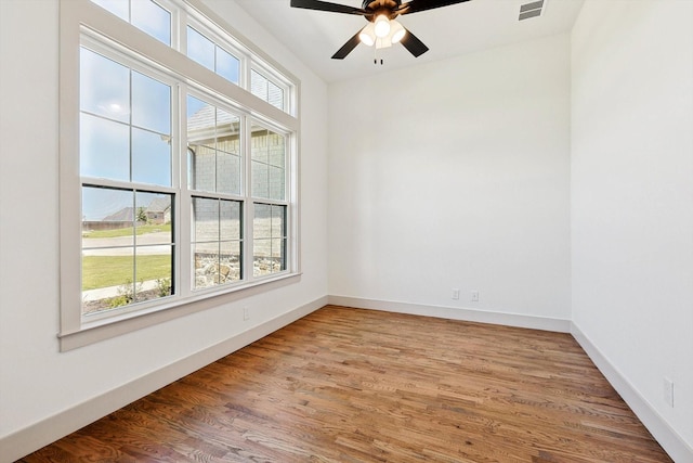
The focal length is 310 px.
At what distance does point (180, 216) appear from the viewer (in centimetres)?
260

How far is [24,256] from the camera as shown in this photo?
166cm

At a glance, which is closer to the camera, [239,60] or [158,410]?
[158,410]

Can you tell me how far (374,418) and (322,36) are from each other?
12.6ft

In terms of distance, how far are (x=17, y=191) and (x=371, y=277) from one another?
12.3ft

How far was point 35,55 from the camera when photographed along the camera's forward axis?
1.70m

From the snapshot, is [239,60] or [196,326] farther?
[239,60]

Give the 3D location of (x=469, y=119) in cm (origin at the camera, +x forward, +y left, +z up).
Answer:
(402, -160, 146)

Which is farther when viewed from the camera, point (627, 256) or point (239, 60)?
point (239, 60)

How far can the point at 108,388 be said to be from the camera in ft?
6.65

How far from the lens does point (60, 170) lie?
5.89 ft

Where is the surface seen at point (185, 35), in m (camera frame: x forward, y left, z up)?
(2.59, 1.35, 1.65)

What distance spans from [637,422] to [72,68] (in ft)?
13.4

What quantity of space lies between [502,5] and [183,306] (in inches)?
164

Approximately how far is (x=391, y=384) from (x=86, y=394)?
80.4 inches

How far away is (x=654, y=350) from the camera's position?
6.08ft

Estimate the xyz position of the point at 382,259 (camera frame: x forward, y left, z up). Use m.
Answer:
(4.53, -0.53, -0.41)

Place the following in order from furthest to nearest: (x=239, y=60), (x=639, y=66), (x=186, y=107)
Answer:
(x=239, y=60) → (x=186, y=107) → (x=639, y=66)

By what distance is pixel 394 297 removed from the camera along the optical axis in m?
4.47

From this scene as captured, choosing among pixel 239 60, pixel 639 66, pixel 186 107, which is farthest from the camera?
pixel 239 60

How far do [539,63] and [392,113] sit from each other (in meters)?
1.84

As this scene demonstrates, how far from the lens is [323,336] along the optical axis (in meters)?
3.46

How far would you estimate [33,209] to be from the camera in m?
1.70
